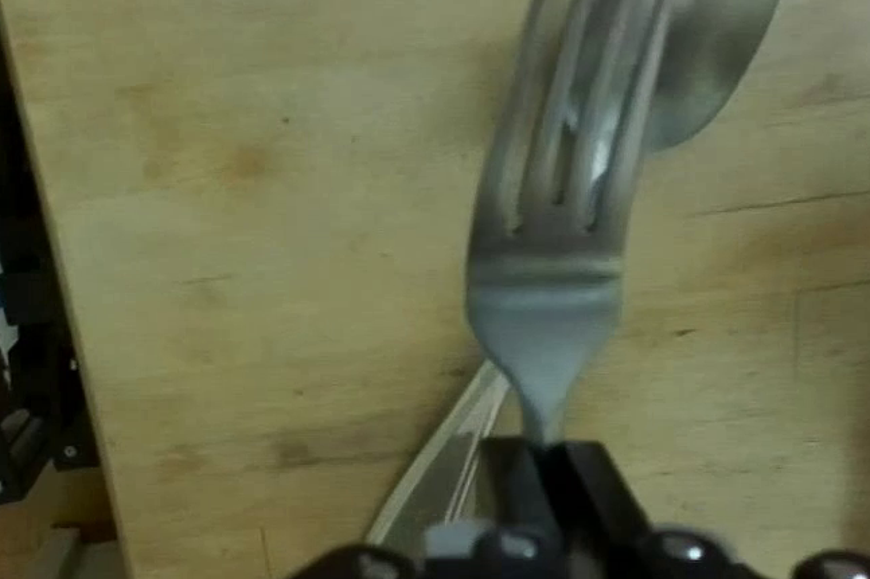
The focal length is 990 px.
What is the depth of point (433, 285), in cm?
24.8
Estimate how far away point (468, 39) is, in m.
0.23
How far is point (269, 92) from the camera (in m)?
0.23
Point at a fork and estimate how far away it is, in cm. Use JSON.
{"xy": [545, 261], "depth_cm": 17.0}
